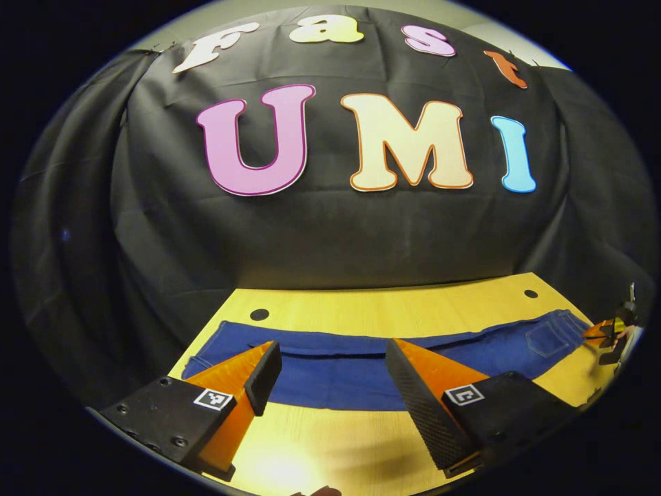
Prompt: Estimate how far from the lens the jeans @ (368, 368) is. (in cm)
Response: 33.9 cm or so.

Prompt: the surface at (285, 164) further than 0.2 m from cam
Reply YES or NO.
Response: YES.

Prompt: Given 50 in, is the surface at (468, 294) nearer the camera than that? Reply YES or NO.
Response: YES.

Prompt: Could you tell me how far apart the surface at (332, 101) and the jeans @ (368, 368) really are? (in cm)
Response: Roughly 64.0 cm.

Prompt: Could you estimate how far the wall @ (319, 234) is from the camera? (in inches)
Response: Looks like 21.6 in.

